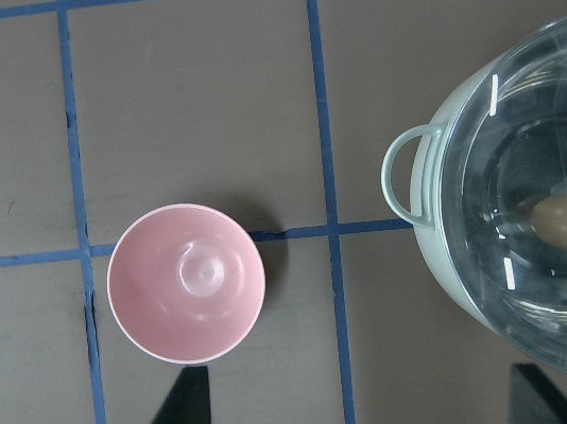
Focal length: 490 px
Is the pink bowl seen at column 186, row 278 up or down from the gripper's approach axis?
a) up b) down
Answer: b) down
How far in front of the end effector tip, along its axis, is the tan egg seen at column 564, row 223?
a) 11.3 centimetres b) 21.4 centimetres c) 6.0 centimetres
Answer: b) 21.4 centimetres
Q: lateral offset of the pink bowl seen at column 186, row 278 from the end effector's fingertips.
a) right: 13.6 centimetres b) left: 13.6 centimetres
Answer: b) left: 13.6 centimetres
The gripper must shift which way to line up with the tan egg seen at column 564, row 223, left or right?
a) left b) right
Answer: b) right
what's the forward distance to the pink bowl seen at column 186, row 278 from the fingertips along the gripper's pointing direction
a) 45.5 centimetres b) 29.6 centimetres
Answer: b) 29.6 centimetres
